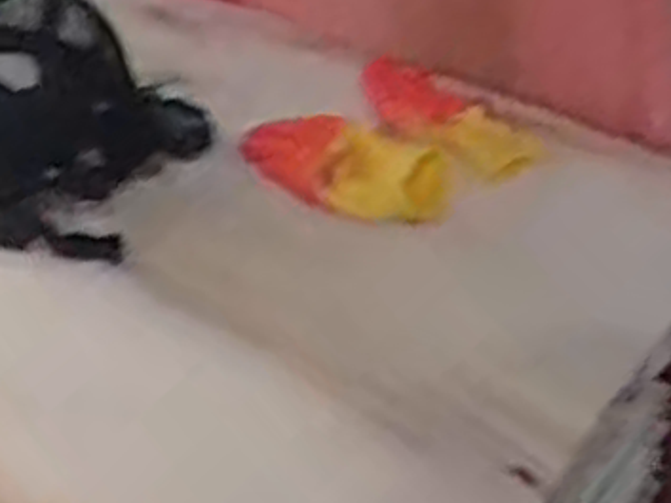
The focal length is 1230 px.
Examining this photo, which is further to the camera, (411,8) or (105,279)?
(411,8)

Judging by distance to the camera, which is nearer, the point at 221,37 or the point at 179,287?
the point at 179,287

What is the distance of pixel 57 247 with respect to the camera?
1.050 metres

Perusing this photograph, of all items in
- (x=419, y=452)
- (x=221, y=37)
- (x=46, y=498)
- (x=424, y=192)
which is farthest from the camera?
(x=221, y=37)

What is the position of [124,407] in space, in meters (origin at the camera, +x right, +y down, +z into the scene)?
(-0.171, 0.126, 0.983)

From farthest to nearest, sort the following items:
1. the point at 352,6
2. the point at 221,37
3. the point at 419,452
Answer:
the point at 352,6 > the point at 221,37 > the point at 419,452

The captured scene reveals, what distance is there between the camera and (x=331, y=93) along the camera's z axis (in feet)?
4.245

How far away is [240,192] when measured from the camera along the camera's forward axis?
1168mm

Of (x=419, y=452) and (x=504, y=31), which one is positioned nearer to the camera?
(x=419, y=452)

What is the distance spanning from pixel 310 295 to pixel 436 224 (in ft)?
0.452

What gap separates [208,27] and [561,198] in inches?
16.36

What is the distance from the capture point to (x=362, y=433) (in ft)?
3.185

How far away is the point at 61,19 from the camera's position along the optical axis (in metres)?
1.031

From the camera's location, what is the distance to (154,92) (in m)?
1.198

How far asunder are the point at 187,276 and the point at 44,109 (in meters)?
0.188

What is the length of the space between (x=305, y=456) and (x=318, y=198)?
28.9cm

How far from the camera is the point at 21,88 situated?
1.032m

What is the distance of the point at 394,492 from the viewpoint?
37.05 inches

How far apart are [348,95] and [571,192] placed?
248 millimetres

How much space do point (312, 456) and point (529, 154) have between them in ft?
1.504

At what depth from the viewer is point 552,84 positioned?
146.2 centimetres

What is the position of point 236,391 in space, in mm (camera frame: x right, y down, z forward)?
(-82, 116, 1005)

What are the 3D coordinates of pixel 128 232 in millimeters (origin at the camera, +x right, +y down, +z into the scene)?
(-181, -17, 1064)
